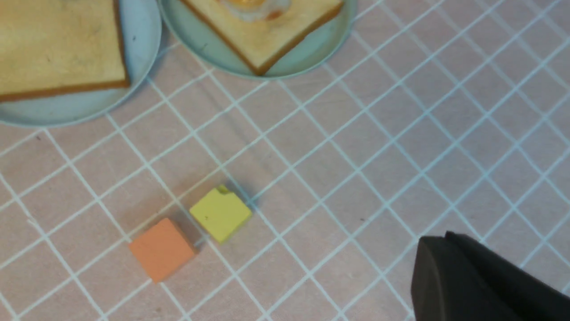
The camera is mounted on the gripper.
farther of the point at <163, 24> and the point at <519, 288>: The point at <163, 24>.
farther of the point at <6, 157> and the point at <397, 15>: The point at <397, 15>.
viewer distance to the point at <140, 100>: 391mm.
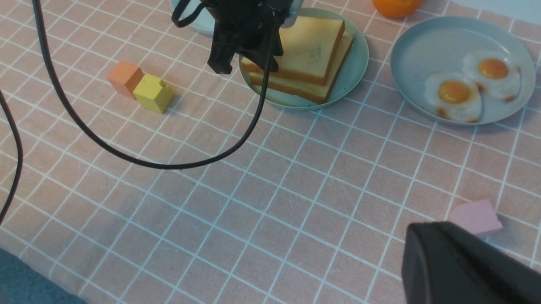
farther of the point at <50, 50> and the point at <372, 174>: The point at <50, 50>.
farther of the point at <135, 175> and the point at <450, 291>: The point at <135, 175>.
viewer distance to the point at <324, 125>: 516mm.
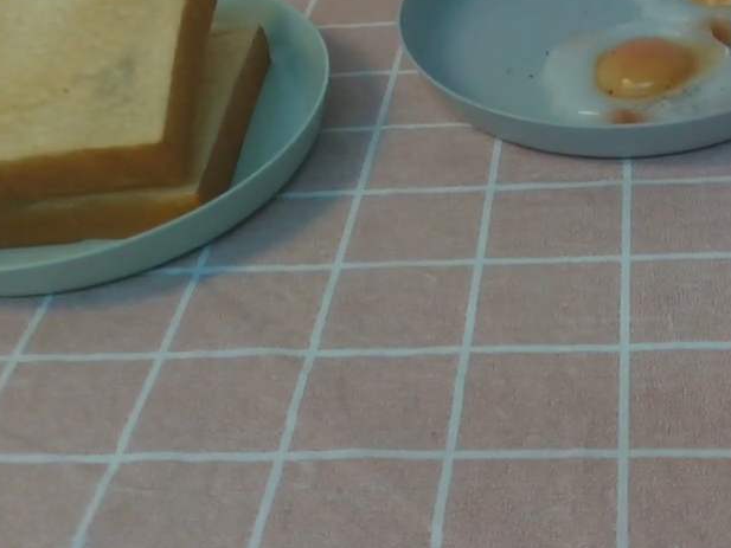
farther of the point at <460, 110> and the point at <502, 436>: The point at <460, 110>.
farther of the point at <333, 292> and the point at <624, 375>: The point at <333, 292>.
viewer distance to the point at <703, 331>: 308mm.
